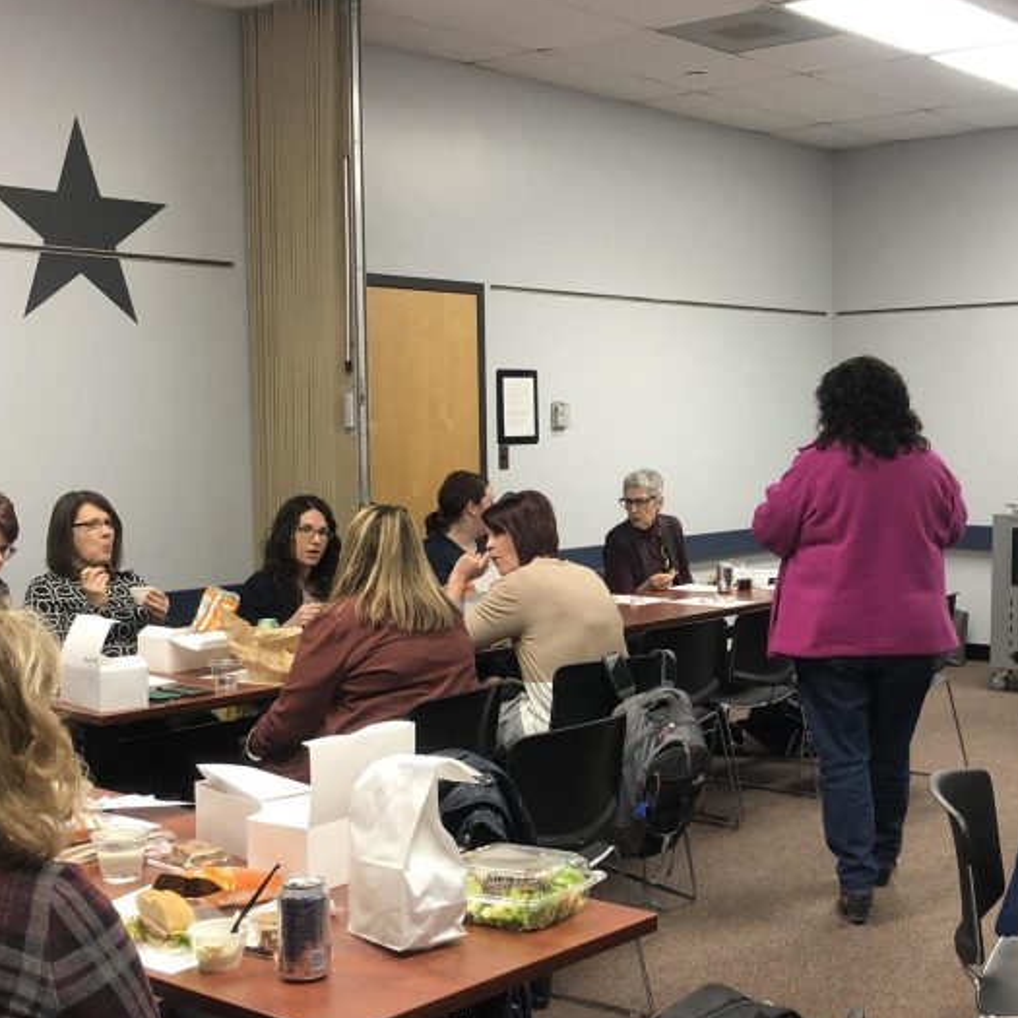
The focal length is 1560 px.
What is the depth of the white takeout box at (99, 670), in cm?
418.0
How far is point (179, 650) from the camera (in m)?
4.641
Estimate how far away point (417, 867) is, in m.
2.277
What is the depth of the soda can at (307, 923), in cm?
216.4
